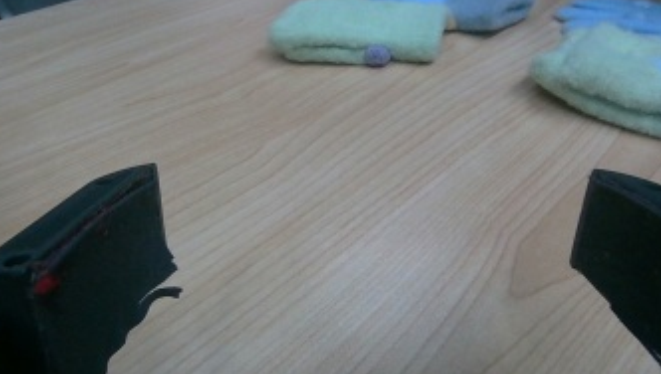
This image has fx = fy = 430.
- As seen in the photo, which lies farther from the camera: the spot at pixel [341, 176] or the spot at pixel [32, 307]? Answer in a sentence.
- It would be the spot at pixel [341, 176].
- Next, the distance between the spot at pixel [218, 94] and the spot at pixel [172, 16]. Answer in a sentence.
- It comes to 15.8 centimetres.
- Is the spot at pixel [218, 94] less than 60 centimetres away from where the picture was taken?
- yes
- Find the distance between the spot at pixel [448, 351] and the camera. Tell me briefly.
- Around 13.3 centimetres.
- Need depth of the spot at pixel [196, 293] from the camera. Tell me briefly.
- Roughly 15.3 centimetres.
- If I'm looking through this camera, how far away is the spot at pixel [325, 94]? Tell me briefly.
- Approximately 25.0 centimetres.
- Distance of the spot at pixel [172, 16] from the lens? Tell me briefly.
- Looks like 36.6 centimetres.
